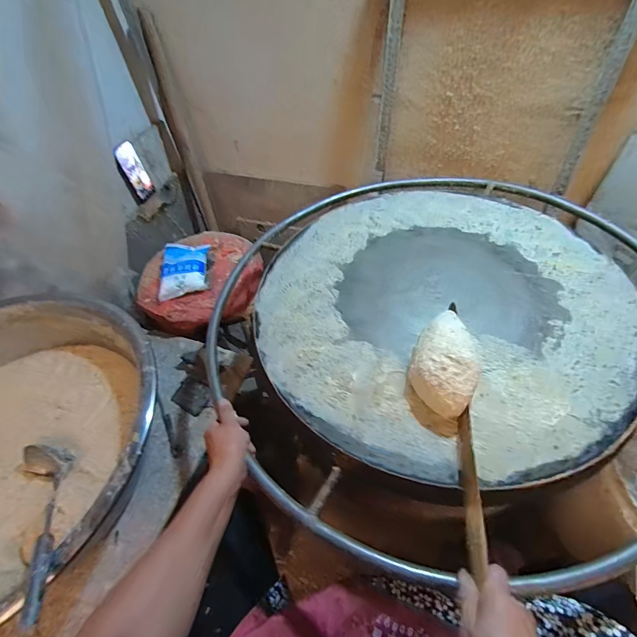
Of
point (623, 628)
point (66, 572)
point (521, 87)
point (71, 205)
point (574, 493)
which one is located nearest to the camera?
point (623, 628)

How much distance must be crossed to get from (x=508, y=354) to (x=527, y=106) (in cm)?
63.1

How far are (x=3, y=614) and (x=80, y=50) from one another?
1013 millimetres

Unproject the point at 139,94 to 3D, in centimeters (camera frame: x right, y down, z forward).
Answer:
(-52.8, -65.9, 106.5)

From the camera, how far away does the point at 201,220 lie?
1.333 m

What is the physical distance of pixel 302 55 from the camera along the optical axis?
1.030 m

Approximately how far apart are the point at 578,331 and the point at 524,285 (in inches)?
4.42

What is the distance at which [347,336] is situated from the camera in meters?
0.601

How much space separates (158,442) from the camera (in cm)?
74.6

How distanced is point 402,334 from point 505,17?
69.0 centimetres

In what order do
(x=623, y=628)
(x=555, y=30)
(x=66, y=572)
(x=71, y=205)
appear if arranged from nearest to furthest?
1. (x=623, y=628)
2. (x=66, y=572)
3. (x=555, y=30)
4. (x=71, y=205)

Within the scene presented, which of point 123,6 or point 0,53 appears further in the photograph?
point 123,6

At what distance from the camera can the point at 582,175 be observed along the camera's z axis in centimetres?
87.9

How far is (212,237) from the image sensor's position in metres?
1.006

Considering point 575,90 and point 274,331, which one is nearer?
point 274,331

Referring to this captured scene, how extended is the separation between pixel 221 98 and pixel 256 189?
0.915 feet

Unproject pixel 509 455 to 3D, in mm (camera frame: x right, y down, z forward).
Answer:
(243, 174, 462)

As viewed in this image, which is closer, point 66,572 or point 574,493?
point 66,572

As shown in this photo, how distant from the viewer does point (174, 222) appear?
124.4 centimetres

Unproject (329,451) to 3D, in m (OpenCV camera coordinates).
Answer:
(0.025, 0.297, 0.808)

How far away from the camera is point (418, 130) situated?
0.941 meters

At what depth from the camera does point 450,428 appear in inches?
18.89

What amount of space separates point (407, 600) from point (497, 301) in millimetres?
472
